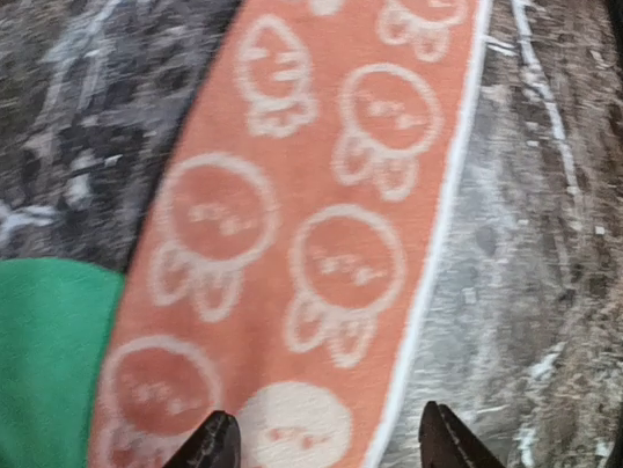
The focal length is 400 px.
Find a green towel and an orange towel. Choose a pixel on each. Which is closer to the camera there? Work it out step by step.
Green towel: pixel (19, 378), depth ~ 13.1 cm
Orange towel: pixel (308, 192), depth ~ 17.4 cm
Comparison: 13.1 < 17.4
Closer: green towel
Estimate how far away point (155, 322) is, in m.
0.152
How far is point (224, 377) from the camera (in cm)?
15.4
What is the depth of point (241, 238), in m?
0.165
